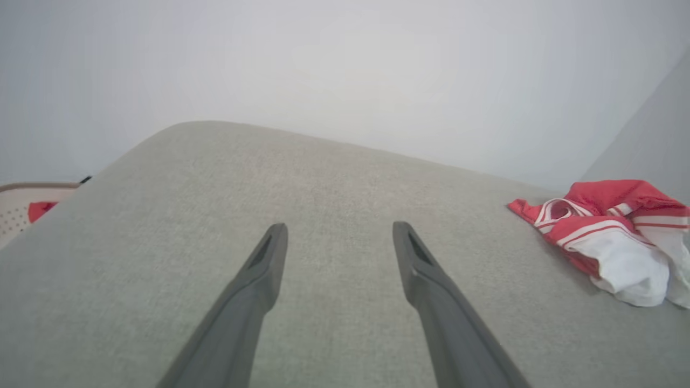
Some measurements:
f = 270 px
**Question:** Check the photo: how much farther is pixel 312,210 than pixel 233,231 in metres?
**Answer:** It's 0.040 metres farther away.

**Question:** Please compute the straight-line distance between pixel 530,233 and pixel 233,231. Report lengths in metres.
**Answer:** They're about 0.350 metres apart.

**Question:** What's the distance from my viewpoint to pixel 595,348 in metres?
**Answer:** About 0.220 metres.

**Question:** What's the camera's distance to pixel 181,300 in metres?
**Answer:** It's about 0.191 metres away.

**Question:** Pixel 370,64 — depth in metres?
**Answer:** 0.557 metres from the camera.

